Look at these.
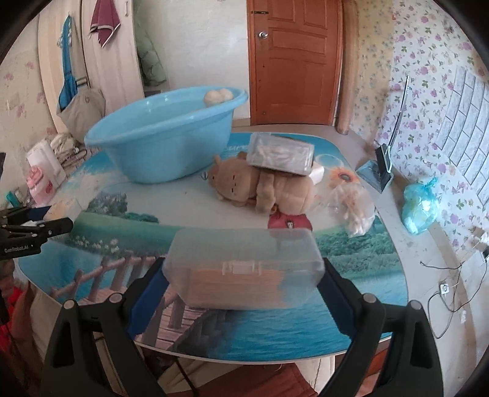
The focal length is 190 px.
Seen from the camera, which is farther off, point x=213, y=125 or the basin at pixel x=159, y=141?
point x=213, y=125

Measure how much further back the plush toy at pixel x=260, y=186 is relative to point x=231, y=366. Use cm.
7.4 centimetres

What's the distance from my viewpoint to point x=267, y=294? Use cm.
10.4 centimetres

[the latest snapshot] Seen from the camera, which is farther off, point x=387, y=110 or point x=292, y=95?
point x=292, y=95

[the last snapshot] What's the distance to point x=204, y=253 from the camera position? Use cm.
9.5 centimetres

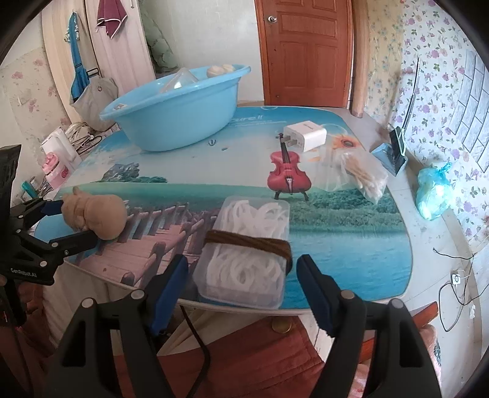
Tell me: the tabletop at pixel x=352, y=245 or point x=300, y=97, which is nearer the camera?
the tabletop at pixel x=352, y=245

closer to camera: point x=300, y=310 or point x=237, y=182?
point x=300, y=310

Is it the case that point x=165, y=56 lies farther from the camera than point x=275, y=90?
nope

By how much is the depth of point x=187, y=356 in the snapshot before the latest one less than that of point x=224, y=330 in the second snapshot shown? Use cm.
3.9 centimetres

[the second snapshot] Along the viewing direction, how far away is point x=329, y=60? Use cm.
118.3 centimetres

